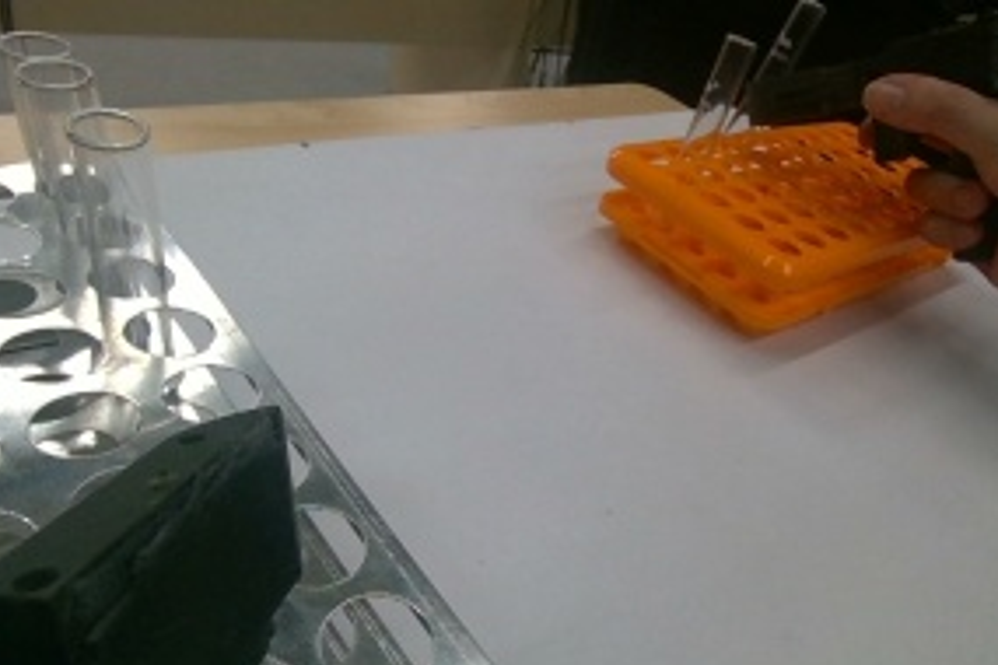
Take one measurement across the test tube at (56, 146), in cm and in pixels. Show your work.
Real size ≈ 3.3 cm
Opposite edges: (56, 61), (56, 201)
Size in the image = 201 - 61 = 140 px
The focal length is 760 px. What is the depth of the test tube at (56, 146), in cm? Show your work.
Distance = focal length × real size / size in the image = 760 × 3.3 / 140 = 17.9 cm
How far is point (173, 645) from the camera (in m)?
0.07
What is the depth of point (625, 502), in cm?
27.0
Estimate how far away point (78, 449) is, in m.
0.14
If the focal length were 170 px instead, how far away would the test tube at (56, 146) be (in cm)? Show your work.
Distance = focal length × real size / size in the image = 170 × 3.3 / 140 = 4.0 cm
